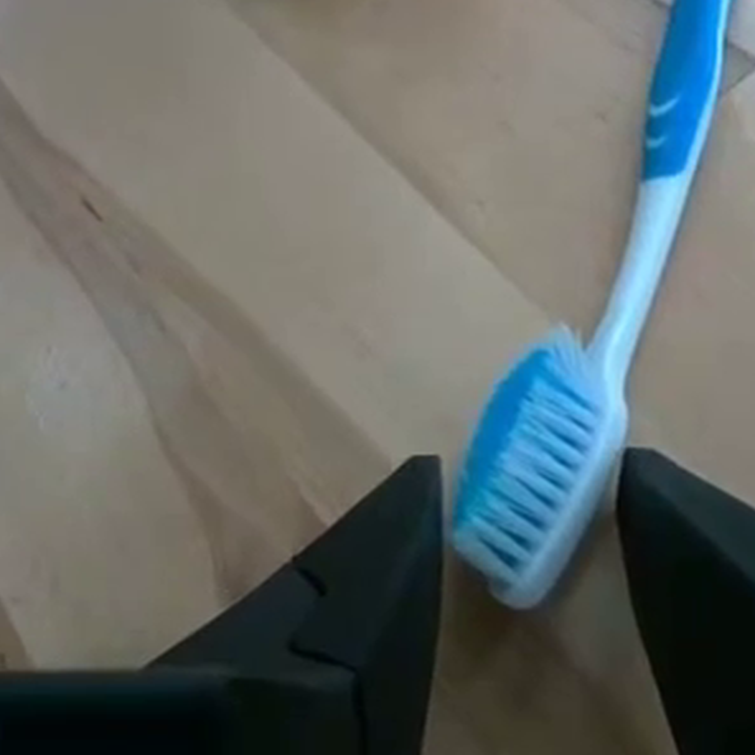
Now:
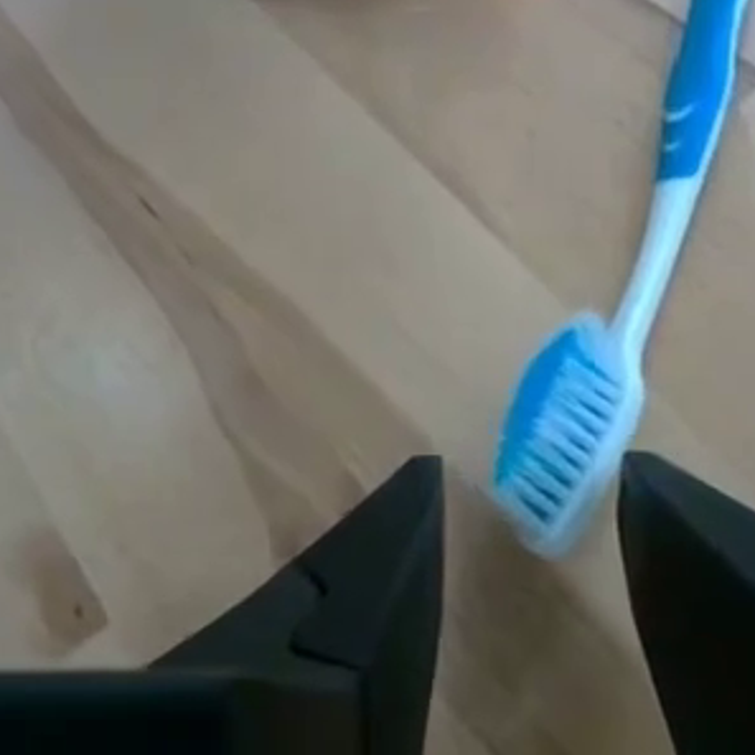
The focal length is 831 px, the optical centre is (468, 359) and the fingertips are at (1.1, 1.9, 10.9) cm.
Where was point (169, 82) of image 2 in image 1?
[119, 76]
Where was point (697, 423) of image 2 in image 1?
[688, 442]
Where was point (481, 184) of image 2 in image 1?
[451, 182]
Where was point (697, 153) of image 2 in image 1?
[685, 149]
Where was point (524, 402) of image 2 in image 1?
[489, 433]
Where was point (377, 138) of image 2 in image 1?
[340, 134]
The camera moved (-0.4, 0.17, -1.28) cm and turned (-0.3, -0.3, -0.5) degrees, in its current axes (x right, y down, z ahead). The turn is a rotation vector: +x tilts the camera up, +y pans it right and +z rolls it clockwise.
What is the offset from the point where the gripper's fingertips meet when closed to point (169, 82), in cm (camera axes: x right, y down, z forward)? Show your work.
In image 1: (119, 76)
Lens distortion: small
Corrected for the turn = (119, 76) rotated by (0.3, 0.3, 0.5) degrees = (126, 69)
Parallax in x = 126 − 169 = -43 px
Pixels from centre = 126 − 468 = -342 px
Depth = (focal length × move right − pixels from centre × move ahead) / parallax = (831 × (-0.4) − (-342) × (-1.28)) / (-43) = (-332.4 − 437.76) / (-43) = -770.16 / (-43) = 17.9 cm
Right of the camera = (x − centre x) × depth / focal length = (169 − 468) × 17.9 / 831 = -6.4 cm
Down from the camera = (y − centre y) × depth / focal length = (82 − 359) × 17.9 / 831 = -6.0 cm
Offset = (right, down, depth) − fingertips = (-6.4, -6.0, 17.9) − (1.1, 1.9, 10.9) = (-7.5, -7.9, 7.0) cm
Would closing now pinch that exact spot? no
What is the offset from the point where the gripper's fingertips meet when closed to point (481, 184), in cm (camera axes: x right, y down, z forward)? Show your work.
In image 1: (451, 182)
Lens distortion: small
Corrected for the turn = (451, 182) rotated by (0.3, 0.3, 0.5) degrees = (457, 177)
Parallax in x = 457 − 481 = -24 px
Pixels from centre = 457 − 468 = -11 px
Depth = (focal length × move right − pixels from centre × move ahead) / parallax = (831 × (-0.4) − (-11) × (-1.28)) / (-24) = (-332.4 − 14.08) / (-24) = -346.48 / (-24) = 14.4 cm
Right of the camera = (x − centre x) × depth / focal length = (481 − 468) × 14.4 / 831 = 0.2 cm
Down from the camera = (y − centre y) × depth / focal length = (184 − 359) × 14.4 / 831 = -3.0 cm
Offset = (right, down, depth) − fingertips = (0.2, -3.0, 14.4) − (1.1, 1.9, 10.9) = (-0.9, -4.9, 3.5) cm
Would closing now pinch that exact spot? no
